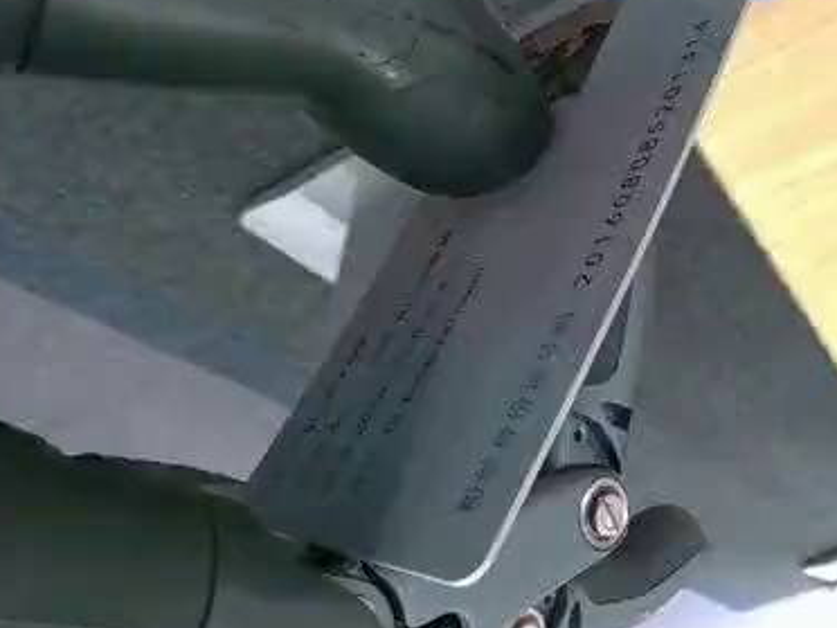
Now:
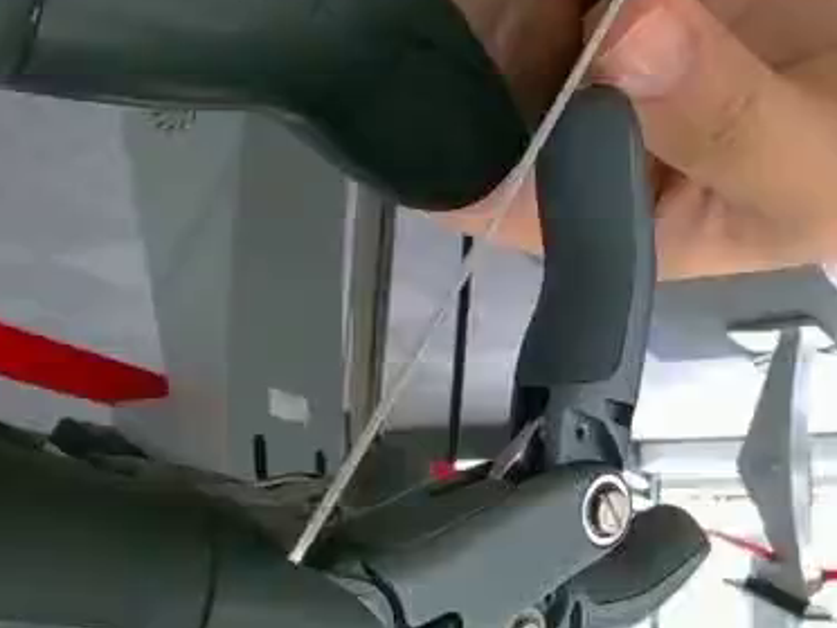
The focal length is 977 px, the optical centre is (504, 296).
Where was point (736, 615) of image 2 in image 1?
out of view
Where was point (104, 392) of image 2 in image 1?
out of view
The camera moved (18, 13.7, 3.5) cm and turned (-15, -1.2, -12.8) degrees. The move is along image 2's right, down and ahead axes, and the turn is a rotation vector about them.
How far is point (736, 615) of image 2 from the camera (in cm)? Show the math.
In image 1: out of view, so can't triangulate
Depth by eye ≈ 552.5 cm
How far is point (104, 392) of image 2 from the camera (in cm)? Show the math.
In image 1: out of view, so can't triangulate
Depth by eye ≈ 98.6 cm
